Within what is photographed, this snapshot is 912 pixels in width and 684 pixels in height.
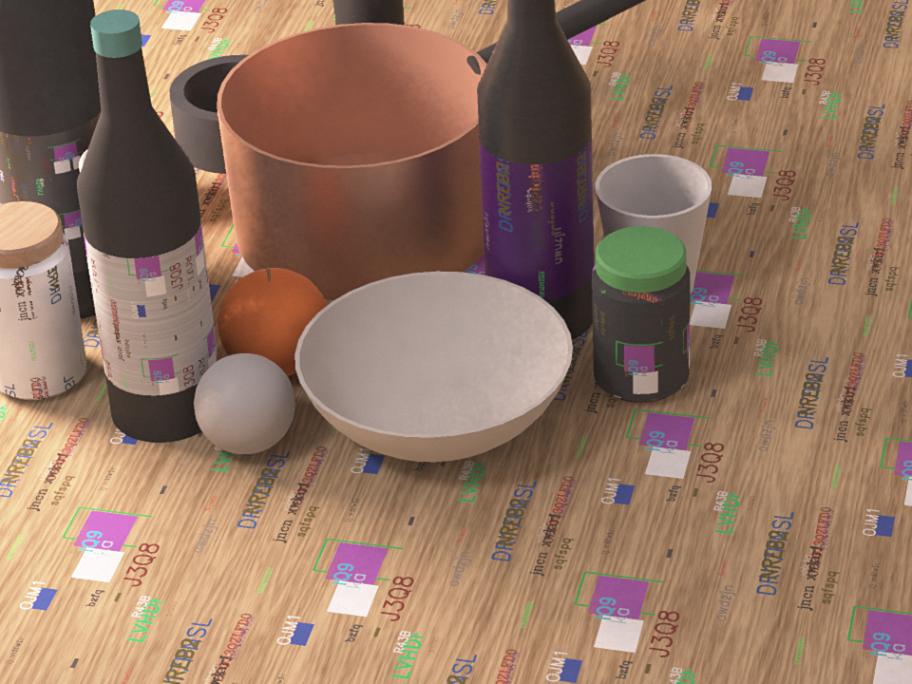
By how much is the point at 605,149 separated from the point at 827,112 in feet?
0.590

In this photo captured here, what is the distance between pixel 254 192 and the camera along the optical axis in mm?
1926

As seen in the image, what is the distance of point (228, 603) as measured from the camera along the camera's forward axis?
169.1 cm

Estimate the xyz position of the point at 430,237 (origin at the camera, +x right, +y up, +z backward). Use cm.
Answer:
(-1.8, 7.4, -192.8)

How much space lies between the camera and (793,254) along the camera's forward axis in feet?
6.461

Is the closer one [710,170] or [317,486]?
[317,486]

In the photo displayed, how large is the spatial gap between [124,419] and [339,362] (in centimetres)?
14.9

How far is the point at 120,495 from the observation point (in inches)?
70.13

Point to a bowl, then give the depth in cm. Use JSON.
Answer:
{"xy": [434, 364], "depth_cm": 187.0}

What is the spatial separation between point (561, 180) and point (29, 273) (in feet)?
1.174

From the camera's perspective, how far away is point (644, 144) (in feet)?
6.877

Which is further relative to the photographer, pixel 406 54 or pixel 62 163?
pixel 406 54

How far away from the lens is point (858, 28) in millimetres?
2224

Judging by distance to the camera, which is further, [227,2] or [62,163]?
[227,2]

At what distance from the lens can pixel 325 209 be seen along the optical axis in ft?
6.230

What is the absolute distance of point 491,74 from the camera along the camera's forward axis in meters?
1.793

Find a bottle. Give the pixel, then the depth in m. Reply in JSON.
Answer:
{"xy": [143, 248], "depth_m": 1.731}

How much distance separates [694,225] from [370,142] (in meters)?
0.319

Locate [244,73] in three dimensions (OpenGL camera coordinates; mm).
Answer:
(-155, 197, -2001)
